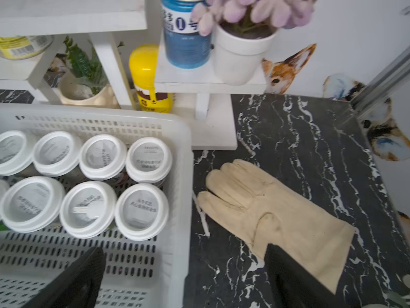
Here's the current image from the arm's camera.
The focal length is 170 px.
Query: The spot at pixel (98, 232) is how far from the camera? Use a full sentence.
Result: The picture puts the spot at pixel (98, 232) at a depth of 212 millimeters.
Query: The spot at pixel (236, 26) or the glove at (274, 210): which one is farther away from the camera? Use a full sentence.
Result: When the spot at pixel (236, 26) and the glove at (274, 210) are compared by camera distance, the farther is the glove at (274, 210).
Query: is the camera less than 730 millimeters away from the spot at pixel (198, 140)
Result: Yes
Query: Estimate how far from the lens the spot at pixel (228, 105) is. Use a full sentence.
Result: The depth of the spot at pixel (228, 105) is 411 millimeters.
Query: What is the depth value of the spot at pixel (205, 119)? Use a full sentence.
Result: The distance from the camera to the spot at pixel (205, 119) is 382 millimeters.
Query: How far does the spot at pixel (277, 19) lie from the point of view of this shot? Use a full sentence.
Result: The camera sees the spot at pixel (277, 19) at a depth of 171 millimeters.
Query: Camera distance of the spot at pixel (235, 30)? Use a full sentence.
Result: The spot at pixel (235, 30) sits 187 millimeters from the camera.
